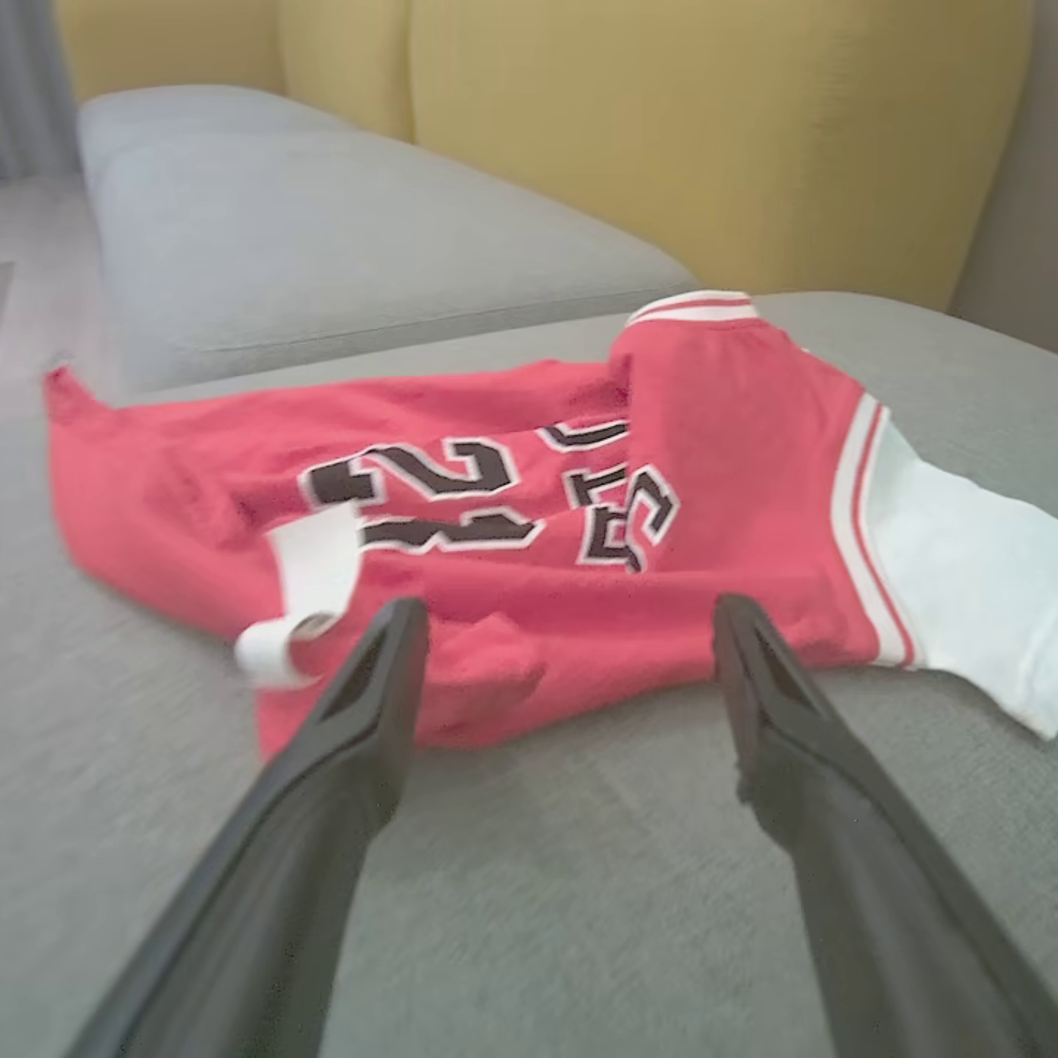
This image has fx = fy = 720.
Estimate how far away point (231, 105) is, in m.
1.662
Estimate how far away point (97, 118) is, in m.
1.704
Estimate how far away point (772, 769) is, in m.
0.081
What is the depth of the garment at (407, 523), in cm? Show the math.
Real size: about 39.4 cm
Endpoints: (62, 531), (1039, 510)
Size in pixels = sqrt((1039 - 62)^2 + (531 - 510)^2) = 977 px
Distance = focal length * real size / size in pixels = 720 * 39.4 / 977 = 29.0 cm
